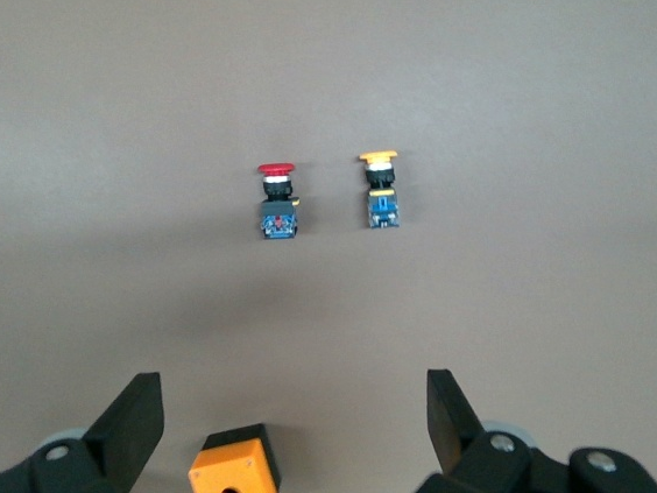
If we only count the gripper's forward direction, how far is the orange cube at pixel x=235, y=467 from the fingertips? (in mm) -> 278 mm
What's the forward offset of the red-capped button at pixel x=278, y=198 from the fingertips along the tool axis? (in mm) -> 316 mm
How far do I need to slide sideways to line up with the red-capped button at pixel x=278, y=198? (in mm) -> left 34 mm
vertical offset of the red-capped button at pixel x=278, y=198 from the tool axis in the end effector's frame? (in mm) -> up 41 mm
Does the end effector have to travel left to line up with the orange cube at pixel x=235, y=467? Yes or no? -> yes
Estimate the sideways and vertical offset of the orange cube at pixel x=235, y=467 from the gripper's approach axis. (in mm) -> left 79 mm, down 237 mm
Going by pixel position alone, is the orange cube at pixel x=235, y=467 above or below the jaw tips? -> below
